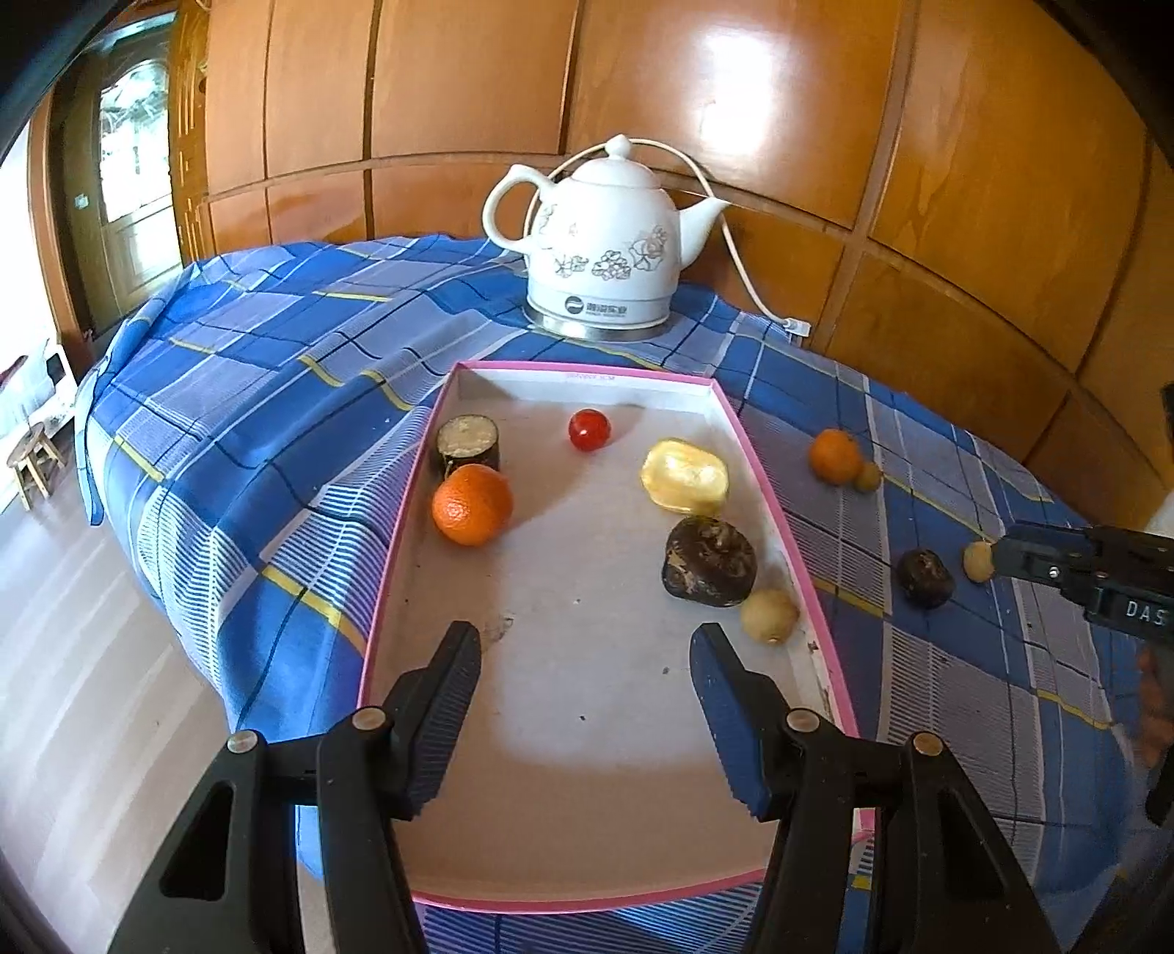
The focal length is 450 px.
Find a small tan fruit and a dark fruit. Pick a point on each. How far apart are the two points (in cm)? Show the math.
Small tan fruit: at (768, 610), depth: about 18.8 cm
Dark fruit: at (711, 564), depth: about 20.1 cm
Difference across the image: about 3.2 cm
Depth difference = 20.1 - 18.8 = 1.3 cm
Total distance = sqrt(difference across the image^2 + depth difference^2) = sqrt(3.2^2 + 1.3^2) = 3.5 cm
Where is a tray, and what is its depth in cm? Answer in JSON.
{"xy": [585, 793], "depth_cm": 14.8}
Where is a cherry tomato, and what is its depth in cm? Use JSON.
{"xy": [588, 428], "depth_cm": 26.9}
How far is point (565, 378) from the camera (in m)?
0.308
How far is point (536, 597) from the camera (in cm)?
20.7
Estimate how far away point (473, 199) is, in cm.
55.0
